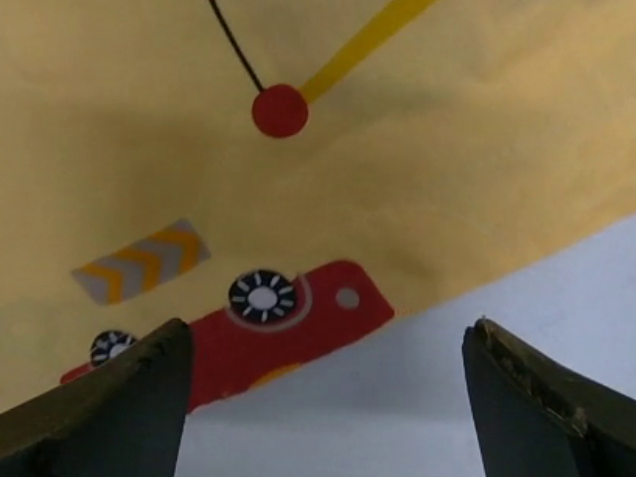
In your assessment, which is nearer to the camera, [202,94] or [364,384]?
[202,94]

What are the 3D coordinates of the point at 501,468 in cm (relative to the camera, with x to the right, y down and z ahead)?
(3.6, 4.5, 11.8)

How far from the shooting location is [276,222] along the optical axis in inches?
6.45

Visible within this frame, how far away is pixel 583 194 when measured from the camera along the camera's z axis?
6.19 inches

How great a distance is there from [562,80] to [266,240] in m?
0.085

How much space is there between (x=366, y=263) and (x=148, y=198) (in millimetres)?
61

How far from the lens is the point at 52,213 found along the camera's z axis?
6.52 inches

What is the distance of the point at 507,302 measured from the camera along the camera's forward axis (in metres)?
0.169

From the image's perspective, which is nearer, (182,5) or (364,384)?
(182,5)

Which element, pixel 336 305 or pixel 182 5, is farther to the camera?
pixel 336 305

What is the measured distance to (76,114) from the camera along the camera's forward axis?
156 mm

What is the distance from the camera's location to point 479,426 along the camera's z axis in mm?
135

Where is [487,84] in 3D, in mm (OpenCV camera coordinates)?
(41, -38, 148)

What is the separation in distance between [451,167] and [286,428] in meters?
0.093

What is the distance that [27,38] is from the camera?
15.0 centimetres

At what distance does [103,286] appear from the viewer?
0.567 feet

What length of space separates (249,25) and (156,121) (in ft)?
0.111

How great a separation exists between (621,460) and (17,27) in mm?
155

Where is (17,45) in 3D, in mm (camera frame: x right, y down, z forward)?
(-73, -47, 151)

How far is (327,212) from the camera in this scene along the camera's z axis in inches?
6.38

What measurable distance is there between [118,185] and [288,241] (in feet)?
0.153
